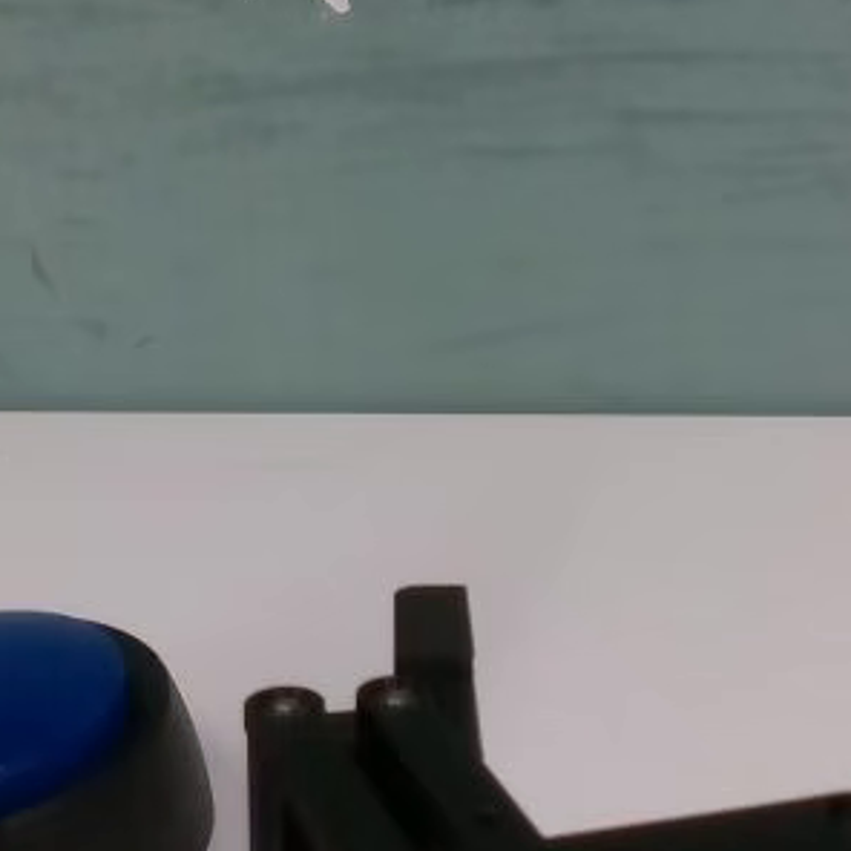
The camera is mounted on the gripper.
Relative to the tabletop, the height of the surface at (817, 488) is 0.0 cm.
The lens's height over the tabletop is 18.5 cm.
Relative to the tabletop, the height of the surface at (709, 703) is 0.0 cm.
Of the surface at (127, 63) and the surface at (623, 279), the surface at (623, 279) is lower.
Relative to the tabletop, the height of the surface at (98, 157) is 8.0 cm.
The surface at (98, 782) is 2.9 cm above the tabletop.
